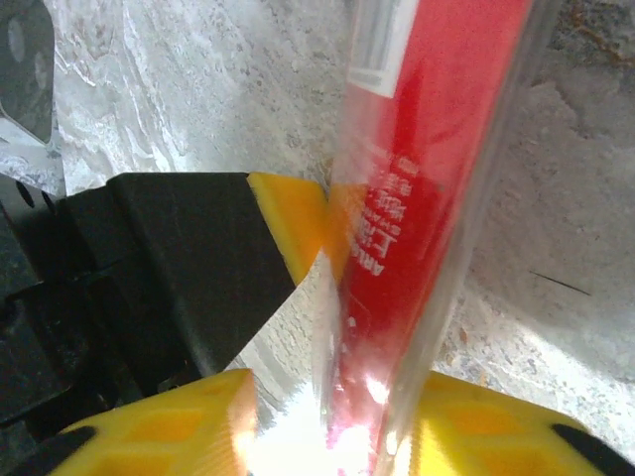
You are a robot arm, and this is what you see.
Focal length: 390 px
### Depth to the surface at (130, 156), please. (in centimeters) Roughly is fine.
I'd estimate 25 cm.

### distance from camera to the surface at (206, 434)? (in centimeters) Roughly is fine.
Around 6 cm.

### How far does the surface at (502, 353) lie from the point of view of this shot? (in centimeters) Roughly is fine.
Approximately 11 cm.

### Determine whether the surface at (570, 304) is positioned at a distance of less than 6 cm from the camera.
No

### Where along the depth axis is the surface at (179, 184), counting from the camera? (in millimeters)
Roughly 101 mm.

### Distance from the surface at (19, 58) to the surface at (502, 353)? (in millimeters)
Just about 160 mm.

